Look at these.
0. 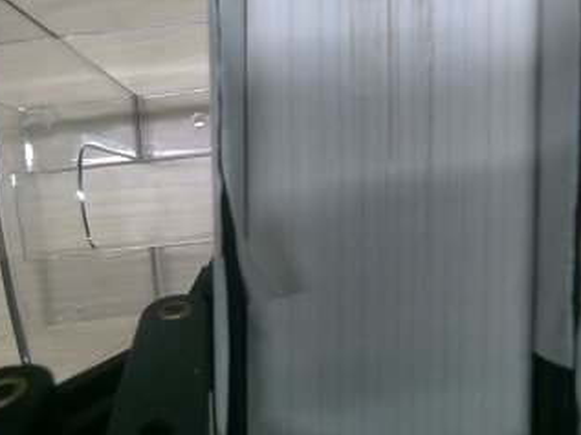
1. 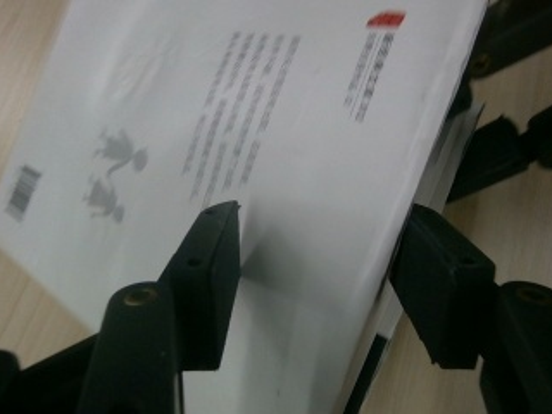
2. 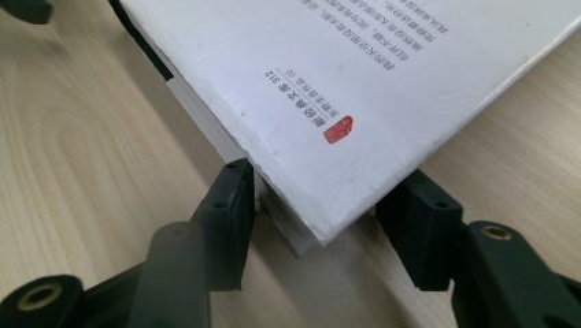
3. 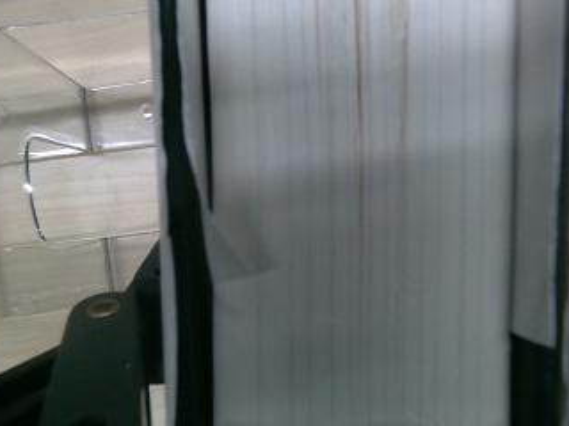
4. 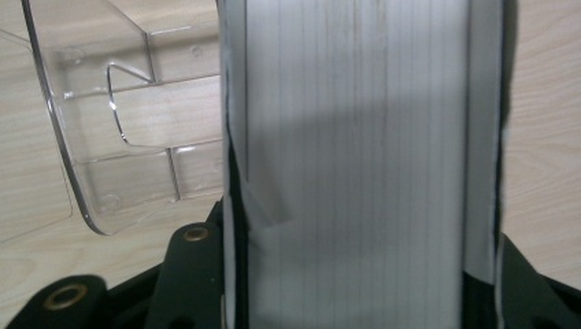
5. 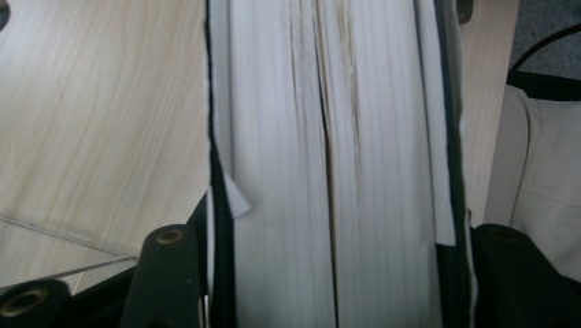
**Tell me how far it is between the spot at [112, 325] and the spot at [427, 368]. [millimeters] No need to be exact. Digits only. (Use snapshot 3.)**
56

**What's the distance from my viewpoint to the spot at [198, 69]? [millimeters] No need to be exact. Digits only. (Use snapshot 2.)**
89

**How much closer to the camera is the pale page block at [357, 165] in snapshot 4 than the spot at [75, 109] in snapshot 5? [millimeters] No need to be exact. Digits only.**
218

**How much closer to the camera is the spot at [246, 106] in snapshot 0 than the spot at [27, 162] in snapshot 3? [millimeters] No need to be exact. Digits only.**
176

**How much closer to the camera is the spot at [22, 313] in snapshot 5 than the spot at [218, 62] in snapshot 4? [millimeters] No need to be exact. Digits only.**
200

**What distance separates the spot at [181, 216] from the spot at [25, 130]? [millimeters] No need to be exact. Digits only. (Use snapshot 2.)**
83

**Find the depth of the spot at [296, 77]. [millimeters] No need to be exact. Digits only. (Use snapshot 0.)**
65

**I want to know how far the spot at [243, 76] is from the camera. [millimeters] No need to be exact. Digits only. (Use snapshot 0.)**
65

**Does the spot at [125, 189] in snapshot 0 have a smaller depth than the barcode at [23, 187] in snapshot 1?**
No.

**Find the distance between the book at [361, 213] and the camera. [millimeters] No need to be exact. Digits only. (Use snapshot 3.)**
66

